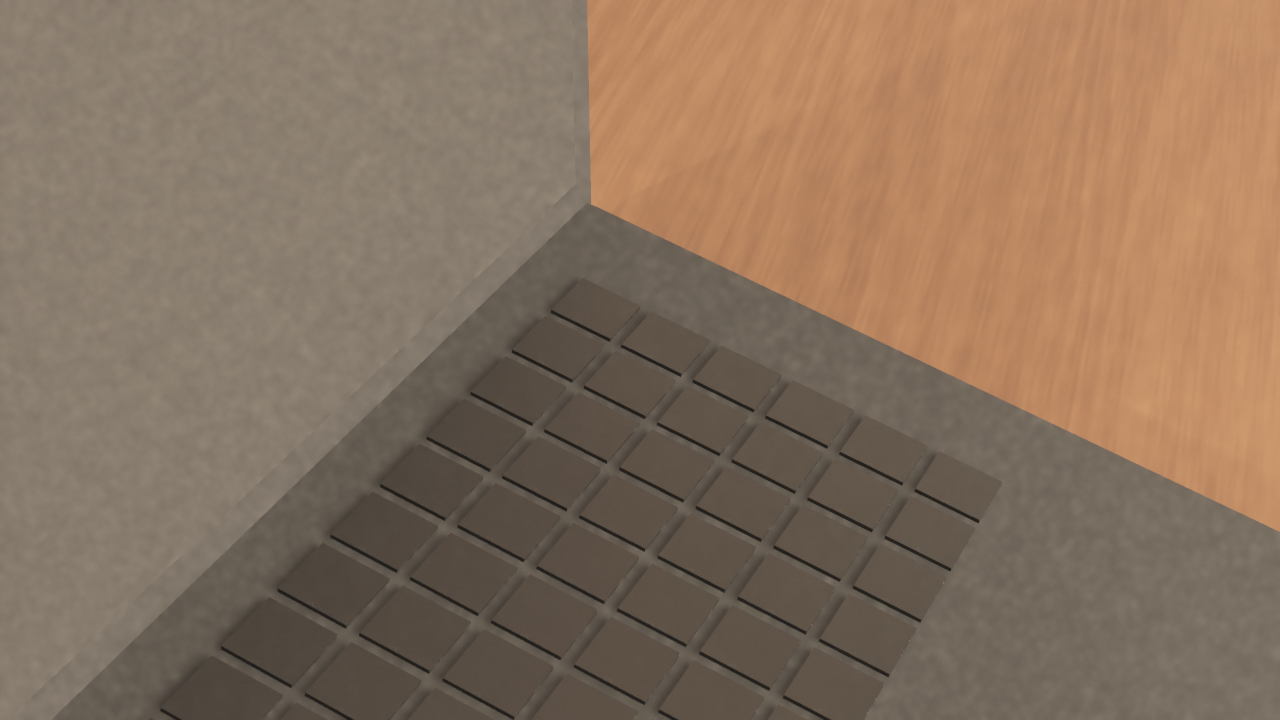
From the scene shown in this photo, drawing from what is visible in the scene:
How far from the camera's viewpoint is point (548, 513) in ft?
1.503

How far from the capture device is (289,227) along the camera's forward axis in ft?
1.388

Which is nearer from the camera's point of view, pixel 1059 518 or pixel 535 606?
pixel 535 606

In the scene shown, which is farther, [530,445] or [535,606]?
[530,445]

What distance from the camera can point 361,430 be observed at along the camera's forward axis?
46.7 centimetres

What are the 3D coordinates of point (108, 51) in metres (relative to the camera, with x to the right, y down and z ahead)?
(-0.088, -0.051, 0.359)

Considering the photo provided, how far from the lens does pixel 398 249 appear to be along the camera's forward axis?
46.5cm

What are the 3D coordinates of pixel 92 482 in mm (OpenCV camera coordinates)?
(-97, 22, 384)

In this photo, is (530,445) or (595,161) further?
(595,161)

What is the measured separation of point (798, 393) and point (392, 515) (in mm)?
109

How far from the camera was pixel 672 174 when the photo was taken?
0.588m

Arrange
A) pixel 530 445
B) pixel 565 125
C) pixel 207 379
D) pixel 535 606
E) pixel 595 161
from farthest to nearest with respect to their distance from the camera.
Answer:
pixel 595 161 → pixel 565 125 → pixel 530 445 → pixel 535 606 → pixel 207 379

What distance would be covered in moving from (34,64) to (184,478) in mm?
97

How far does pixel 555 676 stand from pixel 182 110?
13.1 cm

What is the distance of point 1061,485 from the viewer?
0.503 metres

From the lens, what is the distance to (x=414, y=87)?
17.89 inches

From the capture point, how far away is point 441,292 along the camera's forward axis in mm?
488

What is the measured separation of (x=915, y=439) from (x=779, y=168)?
0.124 meters

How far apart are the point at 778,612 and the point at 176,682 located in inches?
4.89

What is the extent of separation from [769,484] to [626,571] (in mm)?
48

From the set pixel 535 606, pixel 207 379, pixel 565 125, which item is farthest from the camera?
pixel 565 125

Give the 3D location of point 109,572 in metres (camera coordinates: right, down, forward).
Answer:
(-0.097, 0.039, 0.396)

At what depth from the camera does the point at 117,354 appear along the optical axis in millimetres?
382
